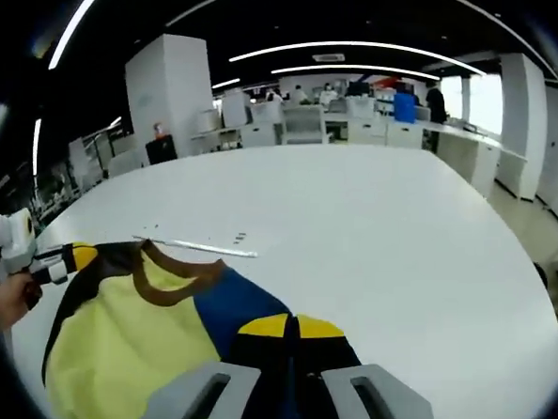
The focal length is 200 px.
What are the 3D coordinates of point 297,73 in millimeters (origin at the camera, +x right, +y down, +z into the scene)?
(549, -4504, 5456)

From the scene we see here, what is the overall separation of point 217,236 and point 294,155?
41.3 centimetres

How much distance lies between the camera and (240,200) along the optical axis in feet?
1.25

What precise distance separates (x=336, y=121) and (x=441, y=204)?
1.89 m

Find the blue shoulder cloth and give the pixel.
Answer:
[234, 305]

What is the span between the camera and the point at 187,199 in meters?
0.43

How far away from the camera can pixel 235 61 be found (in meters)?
4.45

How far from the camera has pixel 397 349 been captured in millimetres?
109

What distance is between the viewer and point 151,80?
6.496 ft

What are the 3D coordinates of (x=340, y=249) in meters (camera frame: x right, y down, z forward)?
(0.074, 0.048, 0.228)

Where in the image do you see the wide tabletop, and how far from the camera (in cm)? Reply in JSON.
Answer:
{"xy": [379, 226], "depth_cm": 25.2}

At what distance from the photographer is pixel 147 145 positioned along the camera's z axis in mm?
2184

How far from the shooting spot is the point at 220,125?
2.36 metres

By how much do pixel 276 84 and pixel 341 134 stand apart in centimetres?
494.0

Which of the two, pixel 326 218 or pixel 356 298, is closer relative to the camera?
pixel 356 298

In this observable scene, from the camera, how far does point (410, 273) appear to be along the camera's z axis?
17.4cm

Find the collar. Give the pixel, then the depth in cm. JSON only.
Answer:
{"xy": [168, 280], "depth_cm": 18.2}

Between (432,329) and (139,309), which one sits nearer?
(432,329)

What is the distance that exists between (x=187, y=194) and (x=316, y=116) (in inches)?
68.36

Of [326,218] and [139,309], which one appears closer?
[139,309]
